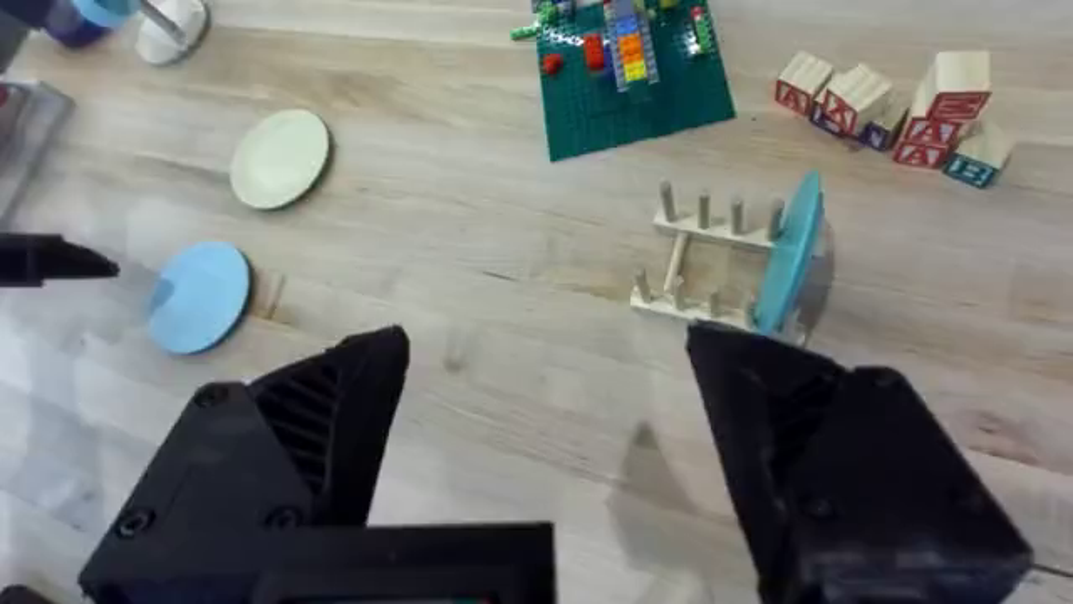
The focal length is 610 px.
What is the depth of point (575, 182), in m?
0.530
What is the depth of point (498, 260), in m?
0.525
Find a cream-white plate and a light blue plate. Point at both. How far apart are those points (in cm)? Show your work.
Cream-white plate: at (280, 156), depth ≈ 63.1 cm
Light blue plate: at (203, 286), depth ≈ 60.3 cm
Difference in the image plane ≈ 14.8 cm
Depth difference = 63.1 - 60.3 = 2.8 cm
Straight-line distance = √(difference in the image plane² + depth difference²) = √(14.8² + 2.8²) = 15.1 cm
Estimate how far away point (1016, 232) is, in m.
0.421
